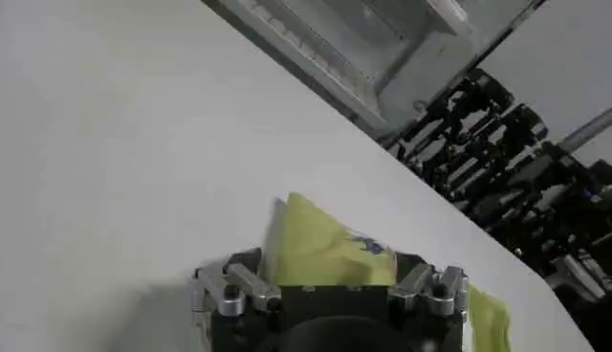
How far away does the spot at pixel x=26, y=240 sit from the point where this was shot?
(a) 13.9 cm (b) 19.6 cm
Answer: (a) 13.9 cm
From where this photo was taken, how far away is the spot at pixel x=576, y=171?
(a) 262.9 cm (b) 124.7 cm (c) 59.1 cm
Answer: (b) 124.7 cm
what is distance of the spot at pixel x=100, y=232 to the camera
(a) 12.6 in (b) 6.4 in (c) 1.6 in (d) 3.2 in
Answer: (b) 6.4 in
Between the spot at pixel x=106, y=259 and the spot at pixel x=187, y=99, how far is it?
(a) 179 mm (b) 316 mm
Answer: (a) 179 mm
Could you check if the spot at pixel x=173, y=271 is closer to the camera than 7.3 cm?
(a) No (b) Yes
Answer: (a) No
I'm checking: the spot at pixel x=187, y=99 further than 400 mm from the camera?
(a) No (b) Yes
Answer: (a) No
